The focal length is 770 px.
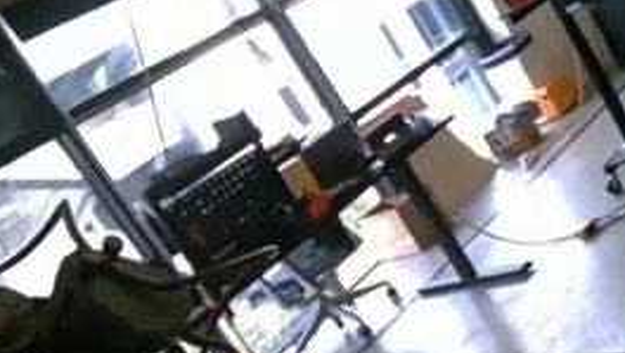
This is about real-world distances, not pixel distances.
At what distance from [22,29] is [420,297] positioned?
2.269m

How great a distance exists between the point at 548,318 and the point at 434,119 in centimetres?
100.2

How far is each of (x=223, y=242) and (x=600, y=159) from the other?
2.379 meters

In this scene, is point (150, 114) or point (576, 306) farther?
point (150, 114)

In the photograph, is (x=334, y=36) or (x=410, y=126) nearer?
(x=410, y=126)

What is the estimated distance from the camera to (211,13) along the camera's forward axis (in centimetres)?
426.4

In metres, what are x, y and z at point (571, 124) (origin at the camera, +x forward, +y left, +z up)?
(4.787, -1.630, 0.324)

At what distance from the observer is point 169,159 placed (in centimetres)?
398.5

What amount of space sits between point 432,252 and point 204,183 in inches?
80.85

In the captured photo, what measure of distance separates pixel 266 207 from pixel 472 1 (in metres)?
2.823

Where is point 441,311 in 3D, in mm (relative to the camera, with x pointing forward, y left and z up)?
(3461, -595, -618)

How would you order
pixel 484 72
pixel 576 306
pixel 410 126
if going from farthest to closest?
pixel 484 72 > pixel 410 126 > pixel 576 306

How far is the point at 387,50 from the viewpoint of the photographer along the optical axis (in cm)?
472.9

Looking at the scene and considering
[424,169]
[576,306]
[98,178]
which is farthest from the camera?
[424,169]

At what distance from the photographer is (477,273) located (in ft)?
11.538

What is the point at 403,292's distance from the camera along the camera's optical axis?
13.058ft

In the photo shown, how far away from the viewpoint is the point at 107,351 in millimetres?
442

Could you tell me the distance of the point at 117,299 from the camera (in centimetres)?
44.1

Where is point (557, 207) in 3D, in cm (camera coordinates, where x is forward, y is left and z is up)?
(373.8, -121.4, -15.2)

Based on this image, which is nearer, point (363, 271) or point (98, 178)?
point (98, 178)

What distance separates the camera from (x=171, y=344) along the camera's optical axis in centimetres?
44.5

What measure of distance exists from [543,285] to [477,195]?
4.585ft

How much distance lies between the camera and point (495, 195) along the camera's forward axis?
14.860 feet
